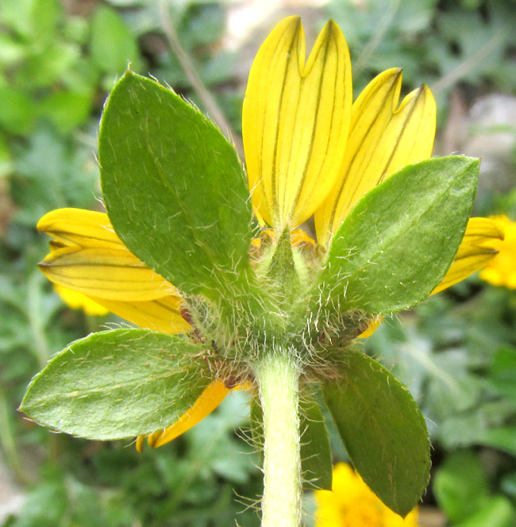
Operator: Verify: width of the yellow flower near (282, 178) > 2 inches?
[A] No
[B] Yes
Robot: [A] No
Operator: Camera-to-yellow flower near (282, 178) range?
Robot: 2 inches
